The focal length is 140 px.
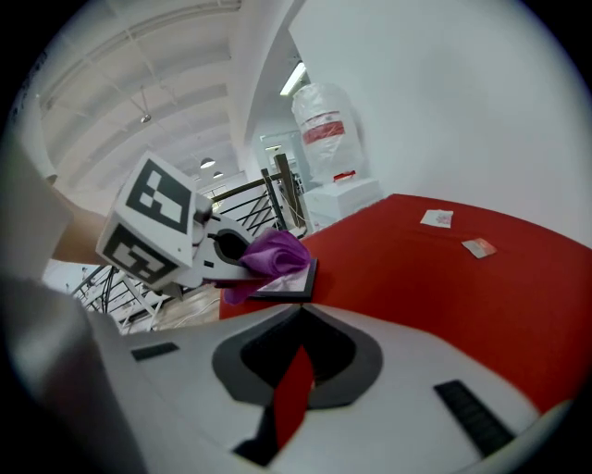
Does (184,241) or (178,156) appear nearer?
(184,241)

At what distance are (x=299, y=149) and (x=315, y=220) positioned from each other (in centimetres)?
406.5

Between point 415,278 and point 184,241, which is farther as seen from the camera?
point 415,278

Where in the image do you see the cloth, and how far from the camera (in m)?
[272,254], 0.160 m

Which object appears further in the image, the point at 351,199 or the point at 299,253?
the point at 351,199

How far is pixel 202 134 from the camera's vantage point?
3324mm

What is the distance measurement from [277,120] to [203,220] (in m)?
4.622

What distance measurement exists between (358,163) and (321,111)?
27.4 cm

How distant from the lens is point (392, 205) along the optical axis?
486mm

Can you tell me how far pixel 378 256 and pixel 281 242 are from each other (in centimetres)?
22.0

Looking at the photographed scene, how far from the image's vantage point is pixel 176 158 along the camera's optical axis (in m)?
3.430

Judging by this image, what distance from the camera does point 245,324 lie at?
0.229 feet

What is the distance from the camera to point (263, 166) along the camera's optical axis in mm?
3625

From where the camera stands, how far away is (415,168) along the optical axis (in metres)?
0.445

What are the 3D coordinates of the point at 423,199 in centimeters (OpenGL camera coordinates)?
(50.1, 14.4, -44.4)

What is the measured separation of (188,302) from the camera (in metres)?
1.557

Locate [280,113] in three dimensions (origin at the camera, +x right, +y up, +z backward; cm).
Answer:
(-51.0, 349.8, -325.2)

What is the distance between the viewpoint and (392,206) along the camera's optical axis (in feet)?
1.554
